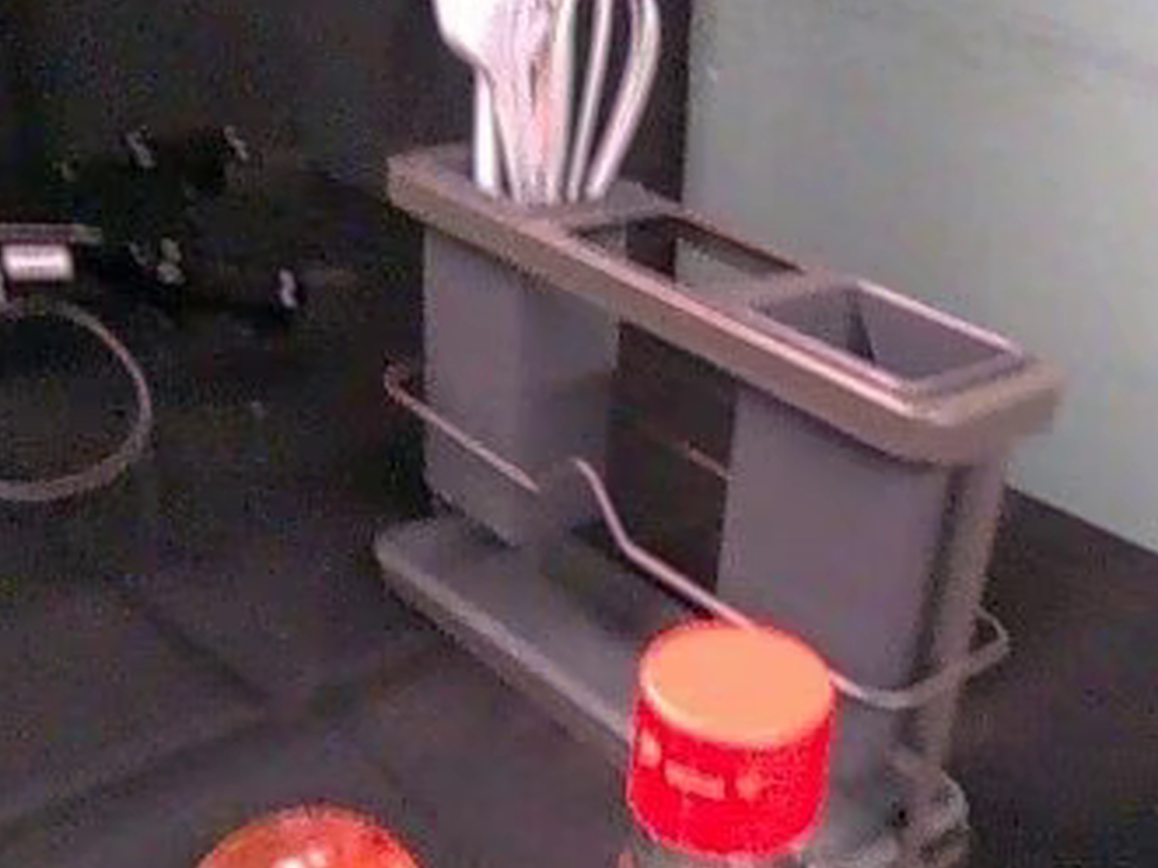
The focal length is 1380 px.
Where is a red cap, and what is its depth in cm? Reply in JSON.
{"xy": [736, 705], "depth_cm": 19.4}
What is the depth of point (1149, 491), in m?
0.924
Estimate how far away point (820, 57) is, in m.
1.003
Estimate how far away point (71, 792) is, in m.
0.411
